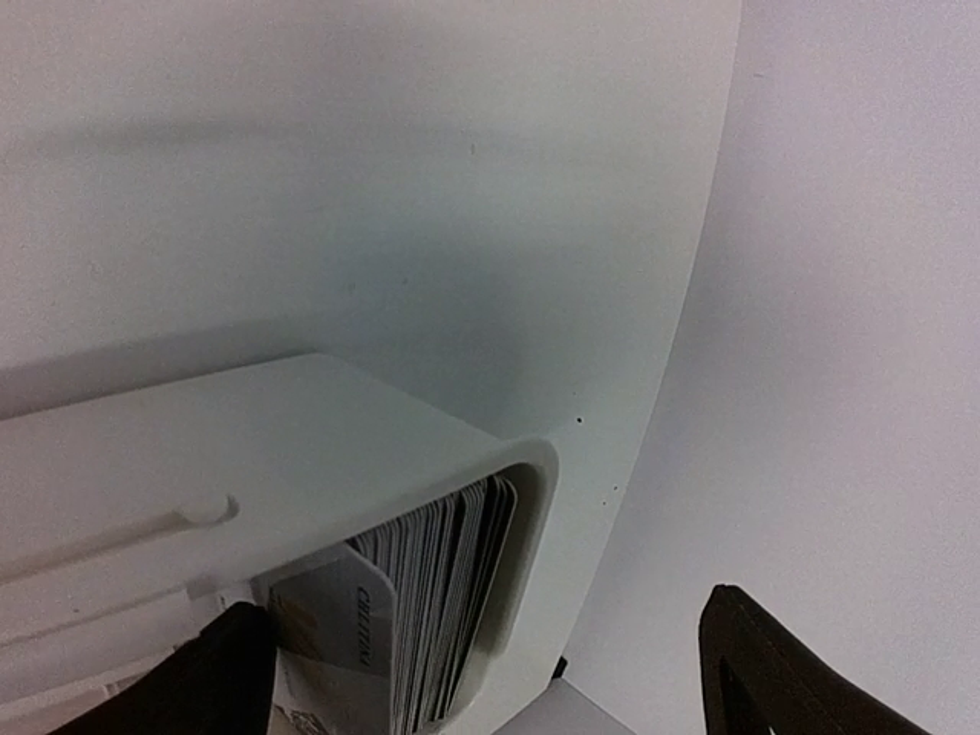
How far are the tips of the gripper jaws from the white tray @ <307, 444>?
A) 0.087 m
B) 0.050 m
B)
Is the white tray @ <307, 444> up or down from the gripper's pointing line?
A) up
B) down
A)
